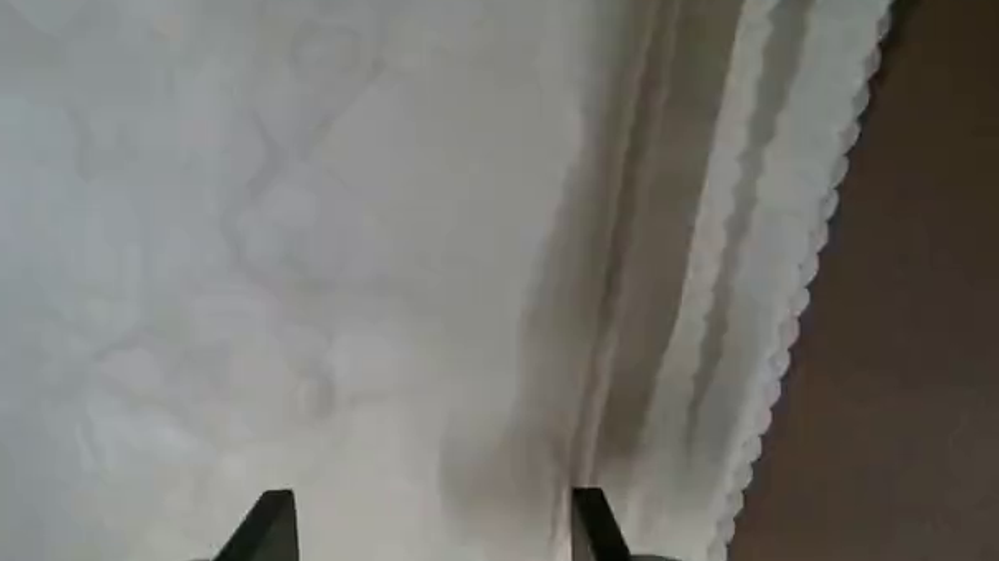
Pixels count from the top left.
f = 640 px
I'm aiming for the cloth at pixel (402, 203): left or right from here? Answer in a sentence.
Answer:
The cloth at pixel (402, 203) lies to the gripper's left.
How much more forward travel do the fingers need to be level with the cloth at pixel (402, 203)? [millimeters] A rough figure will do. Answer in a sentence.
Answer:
To be level with the cloth at pixel (402, 203), the gripper must still advance 26 millimetres.
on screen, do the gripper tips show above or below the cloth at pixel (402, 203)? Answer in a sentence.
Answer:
In the photo, the gripper tips are below the cloth at pixel (402, 203).
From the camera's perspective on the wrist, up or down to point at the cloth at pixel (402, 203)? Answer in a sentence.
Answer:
Seen from the hand camera, aiming at the cloth at pixel (402, 203) calls for a shift up.
